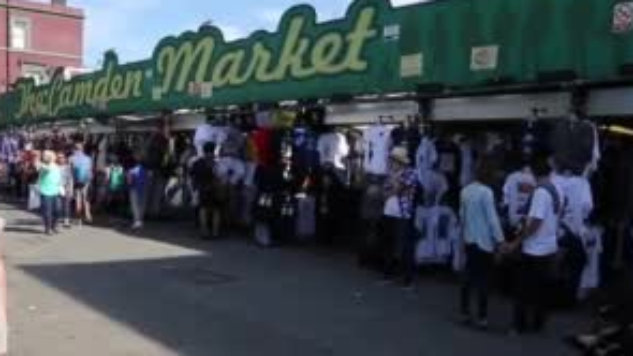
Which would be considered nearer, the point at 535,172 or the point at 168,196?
the point at 535,172

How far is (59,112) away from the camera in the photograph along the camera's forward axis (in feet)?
69.9

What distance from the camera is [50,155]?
1346 cm

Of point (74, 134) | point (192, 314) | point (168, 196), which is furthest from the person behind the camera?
point (74, 134)

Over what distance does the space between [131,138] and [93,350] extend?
1249 cm

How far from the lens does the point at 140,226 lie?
47.6ft

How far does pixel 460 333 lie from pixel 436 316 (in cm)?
72

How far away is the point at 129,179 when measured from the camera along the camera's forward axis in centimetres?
1502

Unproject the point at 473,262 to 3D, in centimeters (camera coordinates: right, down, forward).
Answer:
(155, 84, 714)

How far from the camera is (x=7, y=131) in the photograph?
1073 inches

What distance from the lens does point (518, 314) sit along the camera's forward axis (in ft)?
22.8

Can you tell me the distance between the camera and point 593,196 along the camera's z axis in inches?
331

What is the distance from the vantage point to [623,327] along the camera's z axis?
15.5 feet

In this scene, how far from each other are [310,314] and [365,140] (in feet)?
13.8

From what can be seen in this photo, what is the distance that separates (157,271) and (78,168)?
6.18 metres

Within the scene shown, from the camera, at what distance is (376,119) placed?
1095cm

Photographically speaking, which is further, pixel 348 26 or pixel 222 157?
pixel 222 157

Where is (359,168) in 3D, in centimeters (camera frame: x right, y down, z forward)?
(73, -15, 1238)

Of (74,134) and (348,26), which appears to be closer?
(348,26)

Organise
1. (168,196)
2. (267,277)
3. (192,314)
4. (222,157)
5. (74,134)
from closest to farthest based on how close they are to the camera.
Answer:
(192,314), (267,277), (222,157), (168,196), (74,134)

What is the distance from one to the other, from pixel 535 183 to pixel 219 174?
6.86m

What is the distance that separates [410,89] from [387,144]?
84 cm

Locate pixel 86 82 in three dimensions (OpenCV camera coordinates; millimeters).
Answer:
(-6060, -2489, 19433)
